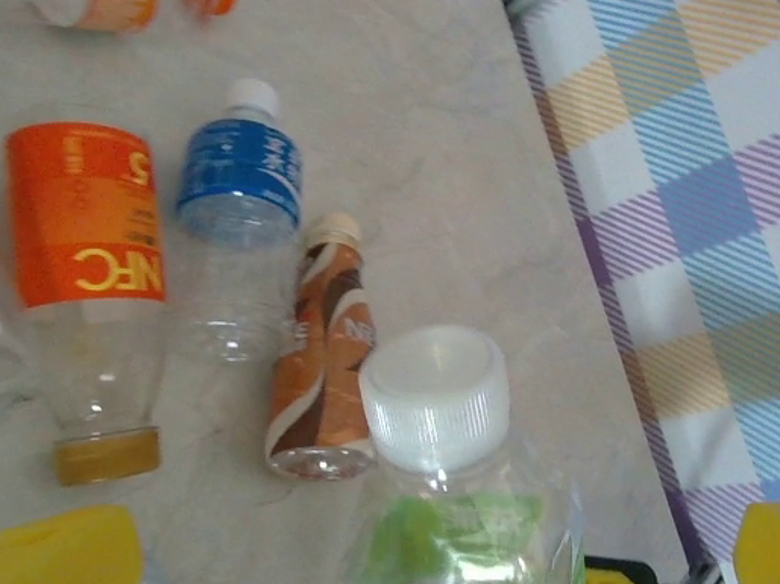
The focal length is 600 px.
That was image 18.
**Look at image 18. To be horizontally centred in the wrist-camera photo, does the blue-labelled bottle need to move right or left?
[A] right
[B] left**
[A]

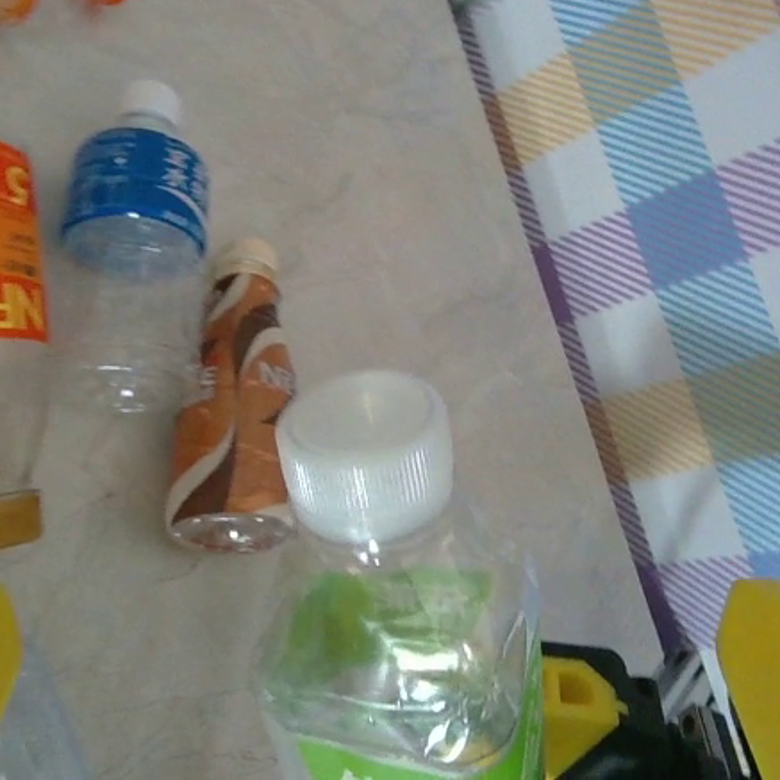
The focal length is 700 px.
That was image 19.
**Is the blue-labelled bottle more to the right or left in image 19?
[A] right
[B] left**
[B]

